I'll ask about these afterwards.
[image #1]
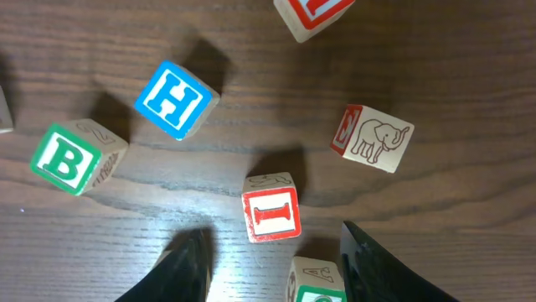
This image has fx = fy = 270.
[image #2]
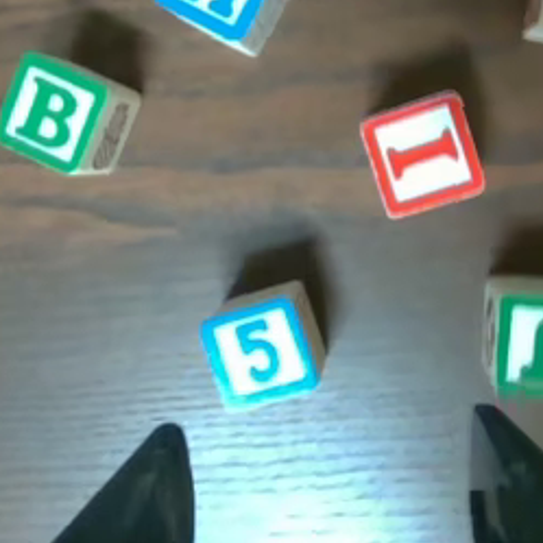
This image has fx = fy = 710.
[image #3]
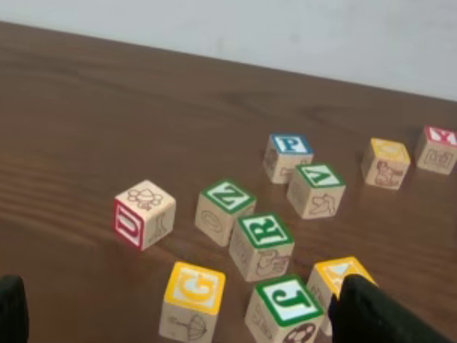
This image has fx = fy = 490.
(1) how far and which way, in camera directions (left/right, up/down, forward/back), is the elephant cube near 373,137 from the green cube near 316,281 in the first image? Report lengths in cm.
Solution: right: 2.6 centimeters, up: 8.5 centimeters, back: 2.0 centimeters
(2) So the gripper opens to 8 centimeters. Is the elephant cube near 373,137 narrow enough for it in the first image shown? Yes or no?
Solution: yes
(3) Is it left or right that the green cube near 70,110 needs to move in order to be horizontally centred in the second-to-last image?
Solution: right
